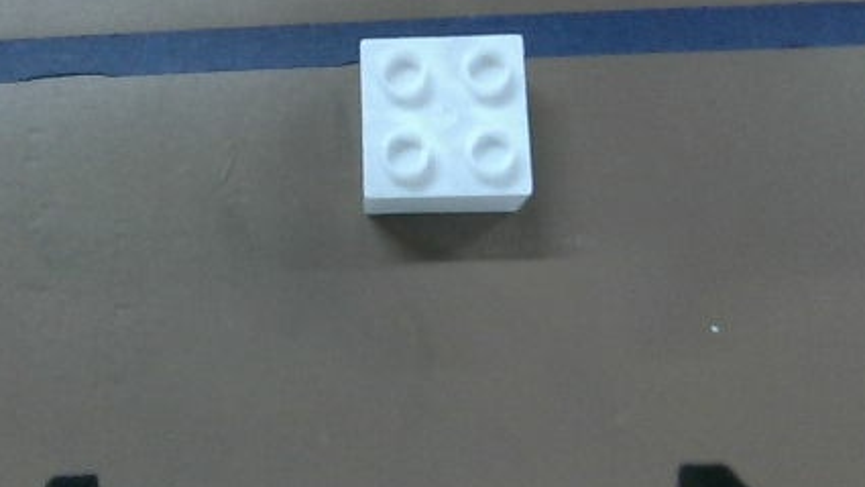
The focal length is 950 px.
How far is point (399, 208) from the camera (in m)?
0.191
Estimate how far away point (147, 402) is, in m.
0.191
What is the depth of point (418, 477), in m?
0.185
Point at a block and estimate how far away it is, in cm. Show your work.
Pixel: (446, 127)
Edge pixels: (443, 36), (448, 209)
Apparent size = √((448 − 443)² + (209 − 36)²) = 173 px
Actual size ≈ 3.4 cm
Distance from the camera = focal length × actual size / apparent size = 950 × 3.4 / 173 = 18.7 cm
